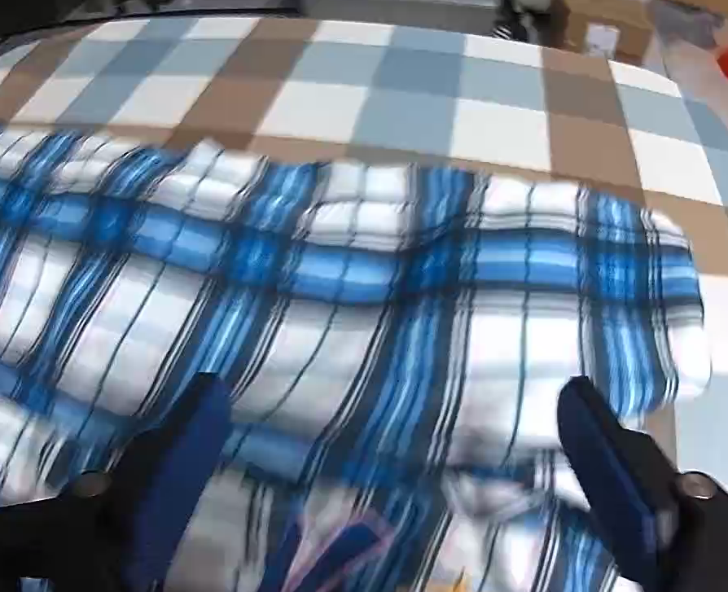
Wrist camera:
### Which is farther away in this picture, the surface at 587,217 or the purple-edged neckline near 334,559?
The surface at 587,217

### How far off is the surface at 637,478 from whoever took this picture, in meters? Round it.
0.07 meters

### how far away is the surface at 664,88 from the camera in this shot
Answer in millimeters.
337 millimeters

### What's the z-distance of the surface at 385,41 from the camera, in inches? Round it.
14 inches

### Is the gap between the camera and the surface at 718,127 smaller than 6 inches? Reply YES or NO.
NO

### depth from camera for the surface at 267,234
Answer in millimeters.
226 millimeters

